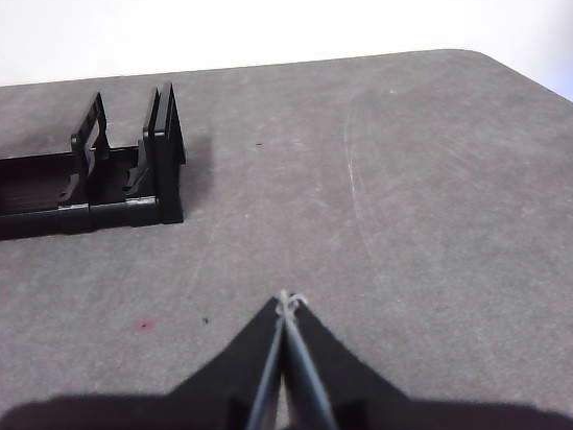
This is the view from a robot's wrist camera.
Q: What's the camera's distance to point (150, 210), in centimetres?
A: 37.3
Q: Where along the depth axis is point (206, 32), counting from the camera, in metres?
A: 0.696
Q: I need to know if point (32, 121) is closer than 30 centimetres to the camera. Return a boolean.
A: False
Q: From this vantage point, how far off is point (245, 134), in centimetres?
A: 52.2
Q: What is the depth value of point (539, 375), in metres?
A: 0.248
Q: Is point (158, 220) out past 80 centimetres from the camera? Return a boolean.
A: False
